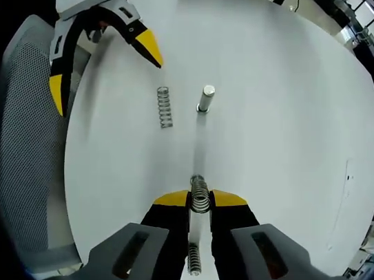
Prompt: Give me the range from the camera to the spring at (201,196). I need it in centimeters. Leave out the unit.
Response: 11.4

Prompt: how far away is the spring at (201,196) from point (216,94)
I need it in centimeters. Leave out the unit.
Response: 13.2

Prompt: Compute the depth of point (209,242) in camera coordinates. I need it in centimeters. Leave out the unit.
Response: 16.1

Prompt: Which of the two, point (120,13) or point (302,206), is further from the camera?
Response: point (302,206)

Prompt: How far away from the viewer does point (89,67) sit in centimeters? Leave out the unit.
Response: 19.3

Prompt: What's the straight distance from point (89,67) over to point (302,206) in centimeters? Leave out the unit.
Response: 43.3

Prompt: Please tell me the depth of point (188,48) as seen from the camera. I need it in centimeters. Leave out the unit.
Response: 19.3

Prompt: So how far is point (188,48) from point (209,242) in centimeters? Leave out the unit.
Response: 28.3

